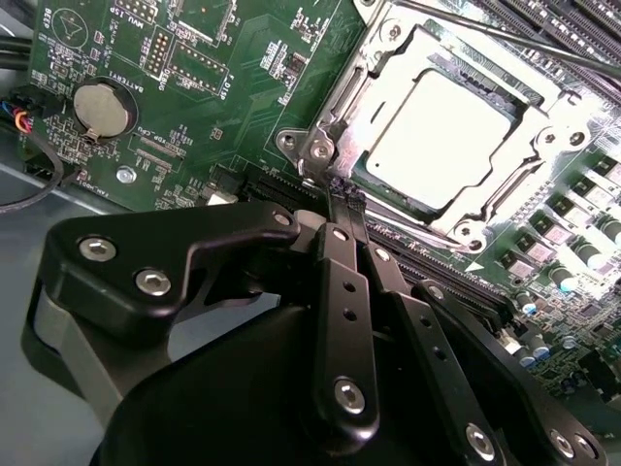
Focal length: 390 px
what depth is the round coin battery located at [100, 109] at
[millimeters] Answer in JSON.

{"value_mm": 140}

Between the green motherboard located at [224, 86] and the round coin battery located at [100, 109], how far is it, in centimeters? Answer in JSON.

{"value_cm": 4.7}

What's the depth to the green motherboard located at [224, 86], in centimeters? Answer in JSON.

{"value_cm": 14.0}

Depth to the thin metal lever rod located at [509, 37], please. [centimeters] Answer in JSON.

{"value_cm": 12.5}

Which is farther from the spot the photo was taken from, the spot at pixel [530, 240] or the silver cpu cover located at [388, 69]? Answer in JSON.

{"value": "spot at pixel [530, 240]"}

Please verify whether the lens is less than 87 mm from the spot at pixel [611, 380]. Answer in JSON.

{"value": false}

